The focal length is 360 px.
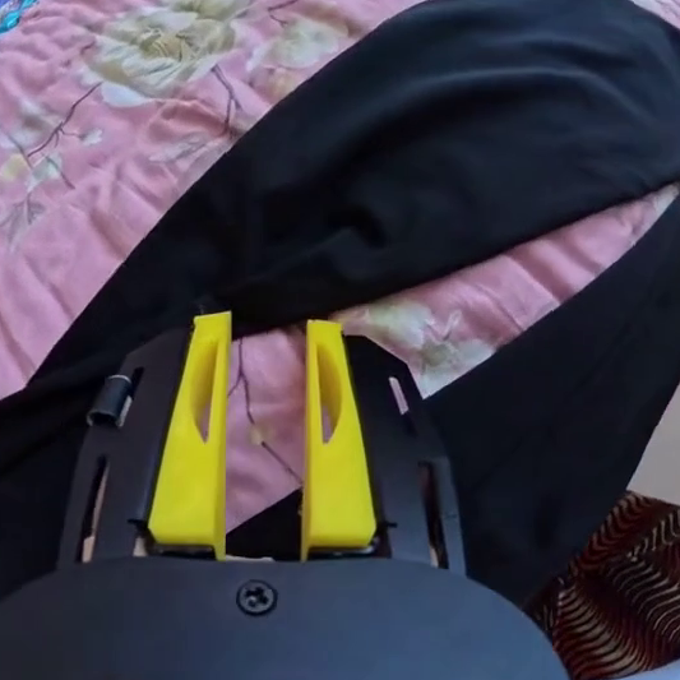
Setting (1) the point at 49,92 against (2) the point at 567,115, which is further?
(1) the point at 49,92

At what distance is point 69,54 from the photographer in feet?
0.66

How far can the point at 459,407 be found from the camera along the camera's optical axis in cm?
14.8

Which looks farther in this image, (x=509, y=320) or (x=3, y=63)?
(x=3, y=63)

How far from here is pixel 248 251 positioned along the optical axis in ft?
0.54

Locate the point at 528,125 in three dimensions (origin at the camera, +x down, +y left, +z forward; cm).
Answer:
(-11.5, -11.1, 16.7)

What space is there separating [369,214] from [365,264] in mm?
25

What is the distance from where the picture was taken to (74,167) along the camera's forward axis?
0.19 m

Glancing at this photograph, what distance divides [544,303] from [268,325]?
129 mm

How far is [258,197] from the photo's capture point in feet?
0.53

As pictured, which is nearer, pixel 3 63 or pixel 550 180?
pixel 550 180

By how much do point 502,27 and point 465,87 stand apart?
0.270 feet

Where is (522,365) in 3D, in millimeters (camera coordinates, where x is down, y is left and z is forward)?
(12, -81, 151)

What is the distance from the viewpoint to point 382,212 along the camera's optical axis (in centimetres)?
16.0

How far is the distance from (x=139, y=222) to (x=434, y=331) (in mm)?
167

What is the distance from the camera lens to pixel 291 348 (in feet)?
0.53

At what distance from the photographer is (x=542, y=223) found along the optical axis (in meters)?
0.16

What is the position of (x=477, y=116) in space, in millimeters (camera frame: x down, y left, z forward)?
(-117, -80, 167)

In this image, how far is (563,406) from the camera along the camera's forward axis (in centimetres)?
14.8

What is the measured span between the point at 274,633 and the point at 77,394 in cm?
17.7

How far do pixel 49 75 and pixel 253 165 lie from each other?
269 millimetres
